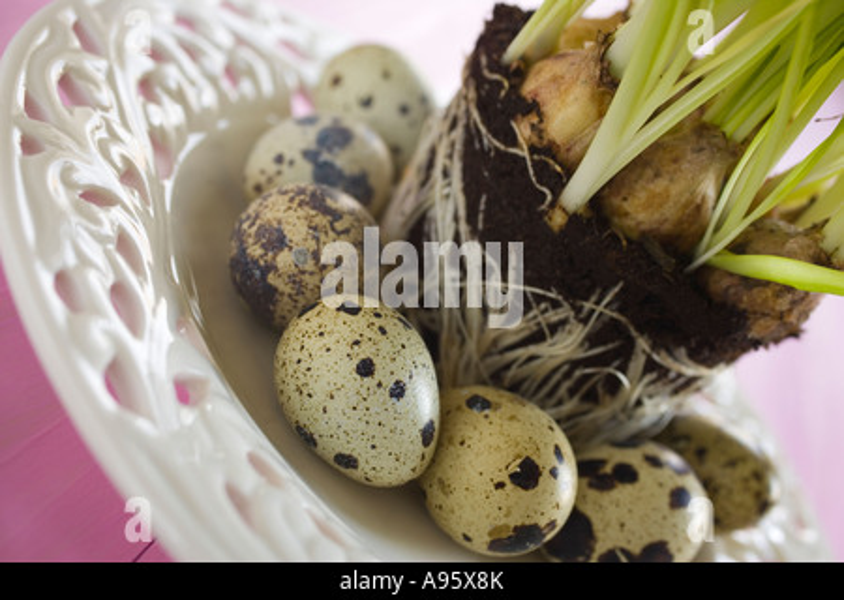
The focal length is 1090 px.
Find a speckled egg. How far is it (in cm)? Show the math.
Position in the image: (361, 390)
Opposite edges: (312, 306), (411, 479)
Size in pixels = sqrt((411 - 312)^2 + (479 - 306)^2) = 199 px
Real size ≈ 3.2 cm
Distance from the camera = focal length * real size / size in pixels = 1090 * 3.2 / 199 = 17.5 cm
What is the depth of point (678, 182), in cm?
18.2
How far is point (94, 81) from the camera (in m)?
0.181
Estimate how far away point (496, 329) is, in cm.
20.2
